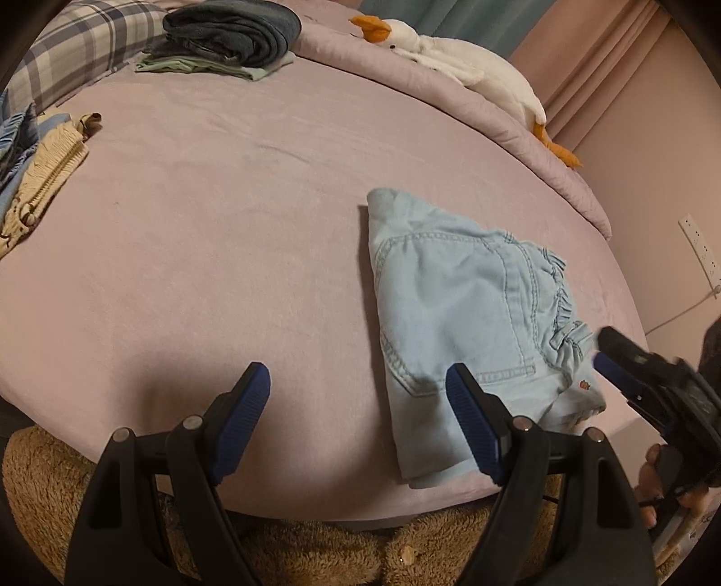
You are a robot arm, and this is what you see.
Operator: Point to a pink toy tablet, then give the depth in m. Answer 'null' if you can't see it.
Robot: null
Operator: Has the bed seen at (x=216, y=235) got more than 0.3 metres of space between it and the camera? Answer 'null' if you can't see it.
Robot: No.
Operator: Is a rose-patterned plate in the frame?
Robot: No.
